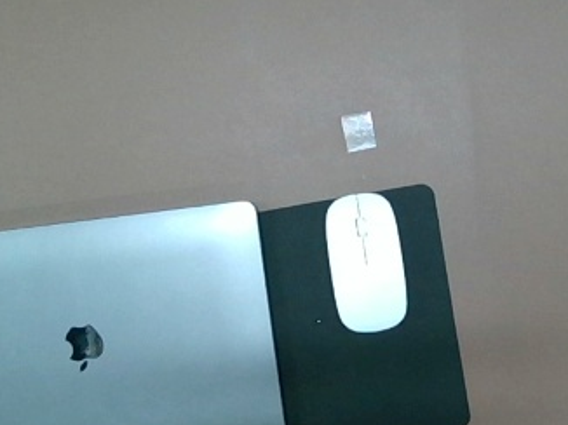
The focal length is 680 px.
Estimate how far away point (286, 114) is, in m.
0.55
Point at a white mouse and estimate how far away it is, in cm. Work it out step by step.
Location: (363, 239)
Edge pixels: (356, 196), (376, 332)
Span in pixels = √((376 − 356)² + (332 − 196)²) = 137 px
Physical span ≈ 11.3 cm
Distance = focal length × physical span ÷ span in pixels = 680 × 11.3 ÷ 137 = 56.1 cm
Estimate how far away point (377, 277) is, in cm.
55.7
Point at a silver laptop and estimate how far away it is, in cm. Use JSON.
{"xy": [93, 345], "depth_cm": 55.0}
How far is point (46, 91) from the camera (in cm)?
55.3
